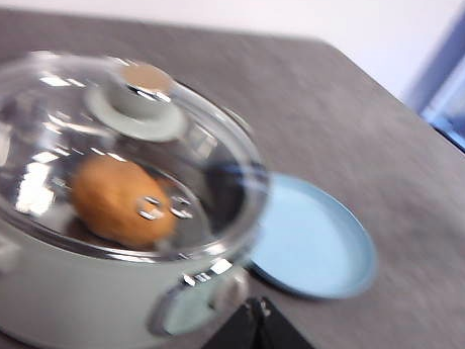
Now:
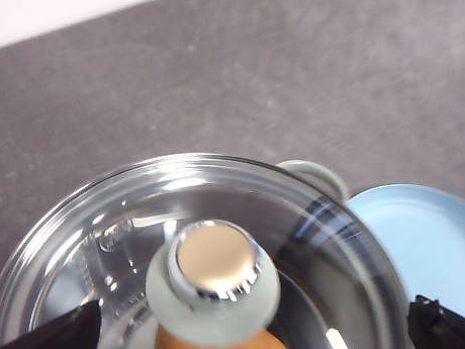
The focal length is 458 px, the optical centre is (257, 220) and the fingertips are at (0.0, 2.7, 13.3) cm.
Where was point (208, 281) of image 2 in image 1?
[134, 83]
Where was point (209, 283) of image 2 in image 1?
[135, 84]
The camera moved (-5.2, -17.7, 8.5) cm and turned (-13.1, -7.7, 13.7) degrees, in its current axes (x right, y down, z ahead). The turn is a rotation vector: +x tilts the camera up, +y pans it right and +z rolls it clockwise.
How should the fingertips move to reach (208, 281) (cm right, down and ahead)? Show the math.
Match in image 1: (134, 83)
Lens distortion: small
Corrected for the turn = (134, 83) rotated by (13.1, 7.7, -13.7) degrees = (146, -5)
Disparity in y = -5 − 281 = -286 px
Pixels from centre = -5 − 220 = -225 px
Depth = (focal length × move down − pixels from centre × move ahead) / disparity = (458 × (-17.7) − (-225) × 8.5) / (-286) = (-8106.6 − (-1912.5)) / (-286) = -6194.1 / (-286) = 21.7 cm
Right of the camera = (x − centre x) × depth / focal length = (208 − 257) × 21.7 / 458 = -2.3 cm
Down from the camera = (y − centre y) × depth / focal length = (281 − 220) × 21.7 / 458 = 2.9 cm
Offset = (right, down, depth) − fingertips = (-2.3, 2.9, 21.7) − (0.0, 2.7, 13.3) = (-2.3, 0.2, 8.4) cm
Would the fingertips close on that exact spot? no
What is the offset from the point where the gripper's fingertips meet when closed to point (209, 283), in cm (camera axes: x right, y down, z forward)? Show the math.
Match in image 1: (135, 84)
Lens distortion: small
Corrected for the turn = (135, 84) rotated by (13.1, 7.7, -13.7) degrees = (148, -4)
Disparity in y = -4 − 283 = -287 px
Pixels from centre = -4 − 220 = -224 px
Depth = (focal length × move down − pixels from centre × move ahead) / disparity = (458 × (-17.7) − (-224) × 8.5) / (-287) = (-8106.6 − (-1904)) / (-287) = -6202.6 / (-287) = 21.6 cm
Right of the camera = (x − centre x) × depth / focal length = (209 − 257) × 21.6 / 458 = -2.3 cm
Down from the camera = (y − centre y) × depth / focal length = (283 − 220) × 21.6 / 458 = 3.0 cm
Offset = (right, down, depth) − fingertips = (-2.3, 3.0, 21.6) − (0.0, 2.7, 13.3) = (-2.3, 0.3, 8.3) cm
Would the fingertips close on that exact spot? no
